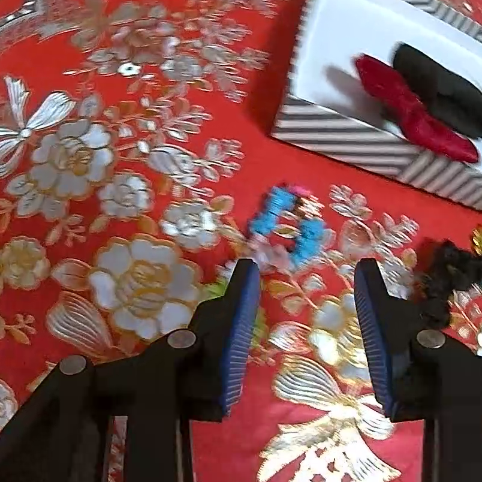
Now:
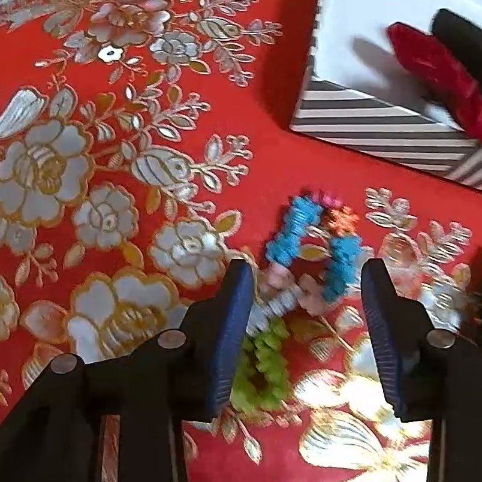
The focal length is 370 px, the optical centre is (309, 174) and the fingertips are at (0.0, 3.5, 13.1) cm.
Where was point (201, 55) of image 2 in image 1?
[203, 75]
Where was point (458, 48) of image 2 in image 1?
[412, 76]
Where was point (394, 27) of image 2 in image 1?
[361, 58]
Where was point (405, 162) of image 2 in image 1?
[364, 166]
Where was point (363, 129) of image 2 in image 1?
[330, 138]
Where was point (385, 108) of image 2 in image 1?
[348, 122]
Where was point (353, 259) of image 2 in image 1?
[318, 237]
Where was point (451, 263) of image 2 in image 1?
[400, 248]
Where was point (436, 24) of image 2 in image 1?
[397, 55]
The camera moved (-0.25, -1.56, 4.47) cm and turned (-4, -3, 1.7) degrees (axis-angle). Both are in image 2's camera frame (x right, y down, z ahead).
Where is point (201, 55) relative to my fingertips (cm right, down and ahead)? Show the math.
In image 1: (203, 75)
Lens distortion: large, but it has little effect on this depth
Without the rotation = (203, 75) rotated by (4, 3, -1.7) degrees = (218, 51)
Disparity in x = 218 - 201 = 17 px
Pixels from centre = 218 - 309 = -91 px
Depth = (focal length × move right - pixels from centre × move ahead) / disparity = (370 × (-0.25) - (-91) × 4.47) / 17 = (-92.5 - (-406.77)) / 17 = 314.27 / 17 = 18.5 cm
Right of the camera ≈ -5.8 cm
Down from the camera ≈ -6.4 cm
Offset = (right, down, depth) - fingertips = (-5.8, -6.4, 18.5) - (0.0, 3.5, 13.1) = (-5.8, -9.9, 5.4) cm
Is that point where the fingertips would close? no
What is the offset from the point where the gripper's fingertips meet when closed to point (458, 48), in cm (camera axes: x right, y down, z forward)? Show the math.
In image 1: (412, 76)
Lens distortion: too large to triangulate
Depth by eye ≈ 17.7 cm
Right of the camera ≈ 8.0 cm
Down from the camera ≈ -6.7 cm
Offset = (right, down, depth) - fingertips = (8.0, -6.7, 17.7) - (0.0, 3.5, 13.1) = (8.0, -10.2, 4.6) cm
Is that point where the fingertips would close? no
